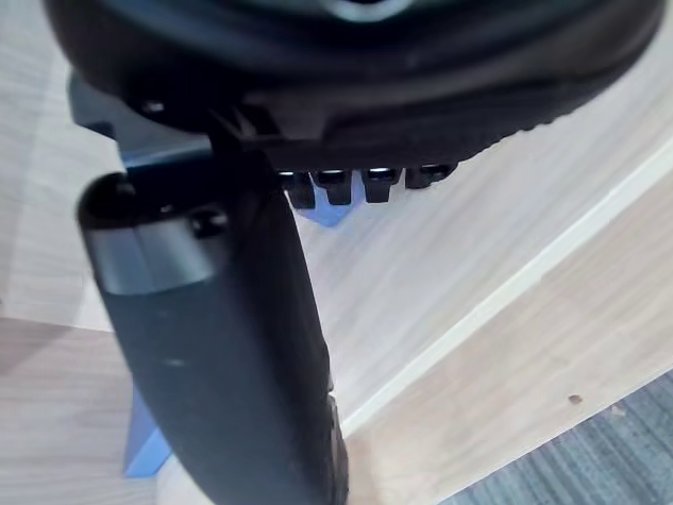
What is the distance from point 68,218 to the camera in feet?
1.333

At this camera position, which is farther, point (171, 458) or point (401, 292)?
point (171, 458)

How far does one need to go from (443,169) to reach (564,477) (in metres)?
0.563

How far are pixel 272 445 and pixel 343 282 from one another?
0.545 feet

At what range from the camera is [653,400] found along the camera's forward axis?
392 millimetres

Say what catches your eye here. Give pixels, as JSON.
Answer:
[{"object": "folder", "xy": [327, 214]}]

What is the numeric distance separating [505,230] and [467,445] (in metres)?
0.483

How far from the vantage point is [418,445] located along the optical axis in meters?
0.550

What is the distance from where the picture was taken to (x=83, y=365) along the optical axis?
485 mm

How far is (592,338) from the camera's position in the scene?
1.345ft

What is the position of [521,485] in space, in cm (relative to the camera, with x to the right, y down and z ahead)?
(28.2, 35.5, 47.4)

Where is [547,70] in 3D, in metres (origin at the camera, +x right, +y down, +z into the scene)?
(0.028, -0.024, 0.042)

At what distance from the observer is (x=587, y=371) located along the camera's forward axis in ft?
1.328

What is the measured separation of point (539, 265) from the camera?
0.135 meters

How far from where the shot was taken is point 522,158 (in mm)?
149

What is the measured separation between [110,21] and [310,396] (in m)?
0.067

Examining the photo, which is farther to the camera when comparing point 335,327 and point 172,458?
point 172,458

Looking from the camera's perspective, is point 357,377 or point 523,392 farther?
point 523,392
